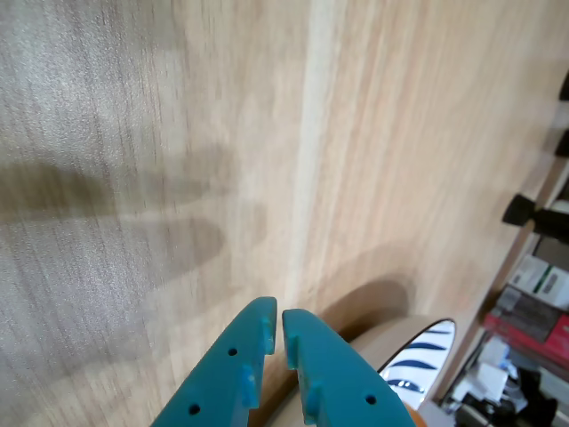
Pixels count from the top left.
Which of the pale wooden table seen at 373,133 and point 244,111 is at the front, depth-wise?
point 244,111
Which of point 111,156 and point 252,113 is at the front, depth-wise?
point 111,156
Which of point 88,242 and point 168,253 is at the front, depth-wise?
point 88,242
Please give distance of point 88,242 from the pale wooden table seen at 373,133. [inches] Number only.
6.3
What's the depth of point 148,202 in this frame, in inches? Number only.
4.6
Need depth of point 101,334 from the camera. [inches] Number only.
5.0
